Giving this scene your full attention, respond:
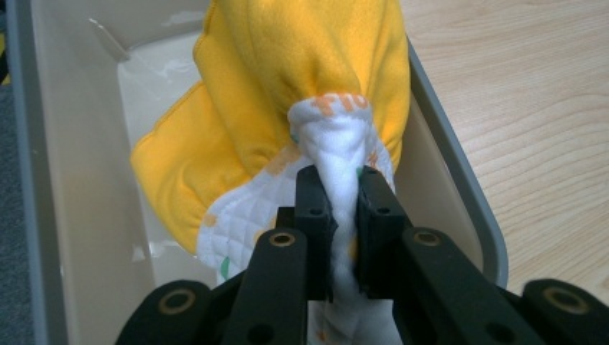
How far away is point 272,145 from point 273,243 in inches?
2.67

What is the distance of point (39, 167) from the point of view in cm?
14.4

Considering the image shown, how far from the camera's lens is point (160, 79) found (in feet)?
0.813

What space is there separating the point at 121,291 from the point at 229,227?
8.3 cm

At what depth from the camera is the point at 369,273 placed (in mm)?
79

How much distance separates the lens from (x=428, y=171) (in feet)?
0.550

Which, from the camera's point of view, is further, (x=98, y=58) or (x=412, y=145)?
(x=98, y=58)

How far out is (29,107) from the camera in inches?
5.89

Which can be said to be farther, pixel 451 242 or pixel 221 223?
pixel 221 223

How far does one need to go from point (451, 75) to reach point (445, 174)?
0.143 m

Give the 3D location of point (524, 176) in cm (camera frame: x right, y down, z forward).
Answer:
(17.0, 0.3, 23.6)

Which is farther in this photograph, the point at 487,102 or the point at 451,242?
the point at 487,102

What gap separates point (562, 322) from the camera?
52mm

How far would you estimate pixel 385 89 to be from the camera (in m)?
0.133

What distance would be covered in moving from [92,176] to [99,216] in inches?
0.96

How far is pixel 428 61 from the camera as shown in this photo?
262 mm

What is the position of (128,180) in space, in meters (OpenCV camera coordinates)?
(-0.123, 0.006, 0.218)
